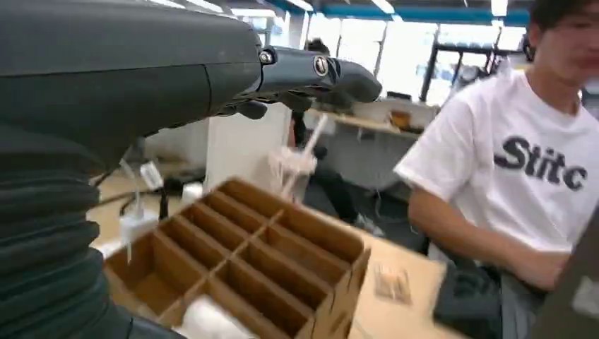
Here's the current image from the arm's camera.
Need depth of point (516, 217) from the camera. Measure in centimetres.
54.2 cm
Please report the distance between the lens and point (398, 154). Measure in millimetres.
2503 mm
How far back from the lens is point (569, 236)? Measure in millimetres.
532 mm
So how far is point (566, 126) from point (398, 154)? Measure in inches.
79.1 in
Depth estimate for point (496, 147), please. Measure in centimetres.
54.1 cm
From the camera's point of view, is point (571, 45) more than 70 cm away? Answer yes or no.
no
